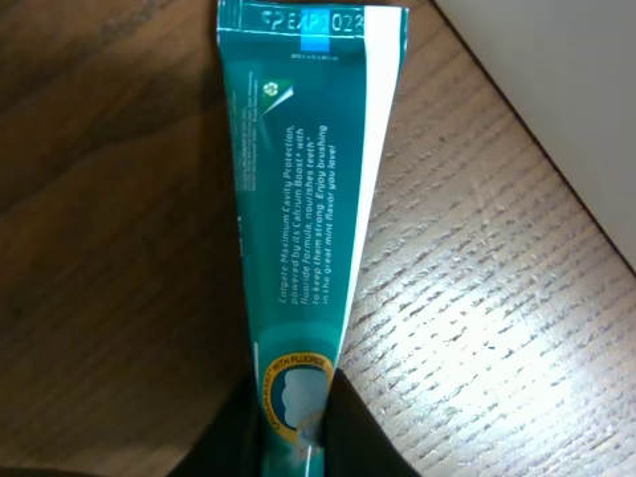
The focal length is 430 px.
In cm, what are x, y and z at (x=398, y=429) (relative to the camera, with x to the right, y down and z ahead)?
(1.9, 4.7, 10.6)

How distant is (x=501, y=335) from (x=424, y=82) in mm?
60

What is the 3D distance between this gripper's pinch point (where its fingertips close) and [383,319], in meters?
0.029

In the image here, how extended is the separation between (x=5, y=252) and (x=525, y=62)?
0.115m

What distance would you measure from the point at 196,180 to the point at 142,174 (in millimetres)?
11

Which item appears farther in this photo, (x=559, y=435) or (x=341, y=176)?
(x=559, y=435)

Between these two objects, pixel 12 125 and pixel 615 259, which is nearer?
pixel 12 125

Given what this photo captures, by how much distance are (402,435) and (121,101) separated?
3.92 inches

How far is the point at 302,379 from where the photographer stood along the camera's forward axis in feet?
0.255

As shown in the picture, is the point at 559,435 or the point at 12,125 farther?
the point at 559,435

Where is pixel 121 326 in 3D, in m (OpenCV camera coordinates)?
(-0.044, 0.020, 0.093)

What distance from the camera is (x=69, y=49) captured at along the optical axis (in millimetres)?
80

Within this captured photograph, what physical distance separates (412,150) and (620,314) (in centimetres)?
6.5

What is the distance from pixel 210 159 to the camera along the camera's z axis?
0.088 m

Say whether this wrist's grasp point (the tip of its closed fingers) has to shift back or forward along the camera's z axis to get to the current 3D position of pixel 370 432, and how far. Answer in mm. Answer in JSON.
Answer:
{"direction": "back", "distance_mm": 29}

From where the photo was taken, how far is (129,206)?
0.087 m

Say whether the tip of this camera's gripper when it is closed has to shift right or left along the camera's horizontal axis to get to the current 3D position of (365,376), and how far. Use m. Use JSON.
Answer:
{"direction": "right", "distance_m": 0.020}

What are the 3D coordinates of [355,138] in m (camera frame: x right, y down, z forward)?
(0.007, -0.018, 0.078)

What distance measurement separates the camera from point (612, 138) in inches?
3.78

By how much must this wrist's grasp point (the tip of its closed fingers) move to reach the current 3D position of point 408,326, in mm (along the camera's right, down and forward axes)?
(30, -14, 6)

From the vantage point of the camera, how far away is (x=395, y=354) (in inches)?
4.01

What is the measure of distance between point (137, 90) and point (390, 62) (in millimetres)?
50

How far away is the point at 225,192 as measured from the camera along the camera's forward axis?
89 millimetres

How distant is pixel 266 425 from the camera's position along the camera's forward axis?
0.257 ft

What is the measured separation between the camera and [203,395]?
9.9 cm
